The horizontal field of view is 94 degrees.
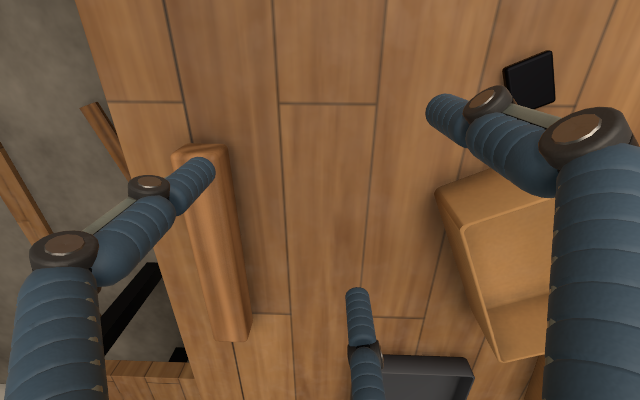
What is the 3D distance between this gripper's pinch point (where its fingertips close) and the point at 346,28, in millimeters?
252

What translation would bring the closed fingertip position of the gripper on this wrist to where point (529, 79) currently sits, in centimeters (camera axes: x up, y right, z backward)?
(13.7, 23.0, -16.9)

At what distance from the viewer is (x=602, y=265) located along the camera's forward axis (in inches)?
1.77

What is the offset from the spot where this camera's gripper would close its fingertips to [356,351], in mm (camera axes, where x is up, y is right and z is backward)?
(-79, 13, 10)

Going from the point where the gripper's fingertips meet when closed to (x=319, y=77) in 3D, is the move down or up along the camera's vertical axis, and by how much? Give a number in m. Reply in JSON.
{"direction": "up", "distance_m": 0.147}

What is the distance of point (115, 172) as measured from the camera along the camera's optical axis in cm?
136.3

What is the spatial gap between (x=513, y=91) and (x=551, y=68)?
4.2 centimetres

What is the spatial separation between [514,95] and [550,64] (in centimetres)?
4.4

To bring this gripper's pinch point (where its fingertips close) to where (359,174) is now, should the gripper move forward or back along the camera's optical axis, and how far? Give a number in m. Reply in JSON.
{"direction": "forward", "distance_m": 0.243}

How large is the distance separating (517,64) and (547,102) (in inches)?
2.39

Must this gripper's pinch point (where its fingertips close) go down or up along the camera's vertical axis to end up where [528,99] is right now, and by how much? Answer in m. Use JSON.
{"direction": "up", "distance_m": 0.118}

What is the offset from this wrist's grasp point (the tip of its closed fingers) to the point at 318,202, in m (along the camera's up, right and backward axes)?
(-0.002, -0.009, -0.266)

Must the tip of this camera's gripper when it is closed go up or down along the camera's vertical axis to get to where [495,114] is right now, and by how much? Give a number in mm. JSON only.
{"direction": "up", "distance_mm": 28}

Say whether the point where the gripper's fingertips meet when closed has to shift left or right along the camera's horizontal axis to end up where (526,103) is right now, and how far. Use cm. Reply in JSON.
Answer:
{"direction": "right", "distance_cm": 23.5}

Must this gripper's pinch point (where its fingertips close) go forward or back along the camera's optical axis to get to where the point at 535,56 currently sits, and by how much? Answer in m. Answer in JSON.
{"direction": "forward", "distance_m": 0.160}

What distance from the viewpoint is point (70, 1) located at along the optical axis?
105.7 cm

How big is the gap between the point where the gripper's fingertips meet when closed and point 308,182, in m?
0.25

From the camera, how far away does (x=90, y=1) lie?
32.6 centimetres

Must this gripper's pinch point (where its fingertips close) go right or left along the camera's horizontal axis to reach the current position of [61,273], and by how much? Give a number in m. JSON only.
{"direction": "left", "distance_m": 0.072}

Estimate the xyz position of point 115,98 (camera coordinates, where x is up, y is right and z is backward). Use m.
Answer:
(0.128, -0.257, -0.374)
